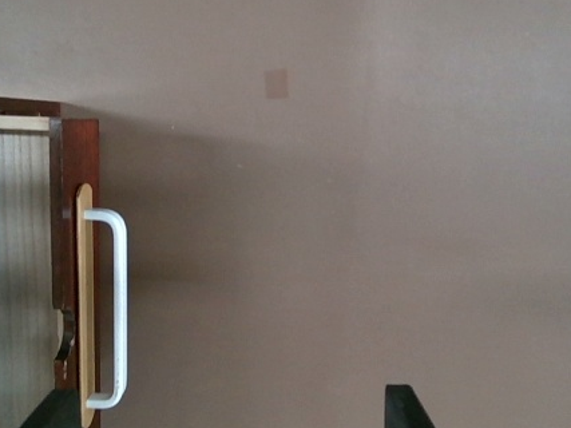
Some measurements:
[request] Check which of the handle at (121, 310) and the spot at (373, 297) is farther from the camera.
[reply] The spot at (373, 297).
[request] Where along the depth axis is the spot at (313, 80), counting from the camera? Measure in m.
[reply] 0.543m.
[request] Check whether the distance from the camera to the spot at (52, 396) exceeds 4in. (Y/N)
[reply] Y.
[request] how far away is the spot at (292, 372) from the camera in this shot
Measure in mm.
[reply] 604mm.
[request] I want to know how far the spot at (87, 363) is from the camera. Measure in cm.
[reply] 43.0cm.
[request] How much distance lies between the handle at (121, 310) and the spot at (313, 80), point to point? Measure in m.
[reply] 0.300m.
